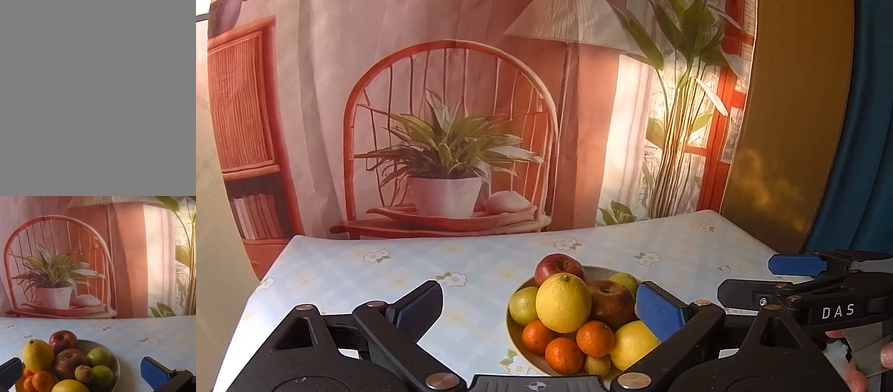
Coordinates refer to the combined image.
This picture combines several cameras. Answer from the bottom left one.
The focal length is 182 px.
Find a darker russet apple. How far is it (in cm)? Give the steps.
Location: (69, 363)
Opposite edges: (53, 364), (88, 363)
Apparent size = √((88 - 53)² + (364 - 363)²) = 35 px
Actual size ≈ 5.9 cm
Distance from the camera = focal length × actual size / apparent size = 182 × 5.9 / 35 = 30.7 cm
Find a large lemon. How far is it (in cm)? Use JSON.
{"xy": [37, 357], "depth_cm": 28.3}
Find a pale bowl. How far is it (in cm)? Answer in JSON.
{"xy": [115, 364], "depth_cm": 31.5}
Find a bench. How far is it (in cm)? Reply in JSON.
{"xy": [163, 340], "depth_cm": 38.8}
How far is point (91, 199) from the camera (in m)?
0.455
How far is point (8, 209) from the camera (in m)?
0.517
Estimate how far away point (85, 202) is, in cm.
46.2
